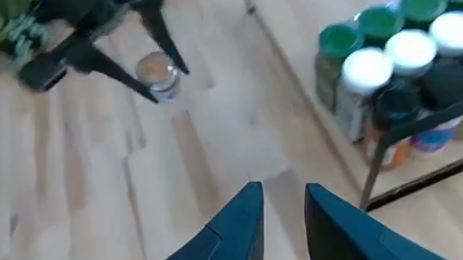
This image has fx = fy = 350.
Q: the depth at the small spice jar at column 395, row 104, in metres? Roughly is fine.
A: 0.31 m.
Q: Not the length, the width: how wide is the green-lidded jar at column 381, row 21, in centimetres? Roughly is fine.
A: 4 cm.
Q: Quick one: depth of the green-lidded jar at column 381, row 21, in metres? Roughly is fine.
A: 0.36 m.
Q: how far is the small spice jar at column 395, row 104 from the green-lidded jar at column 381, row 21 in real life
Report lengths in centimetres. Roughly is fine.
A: 10 cm.
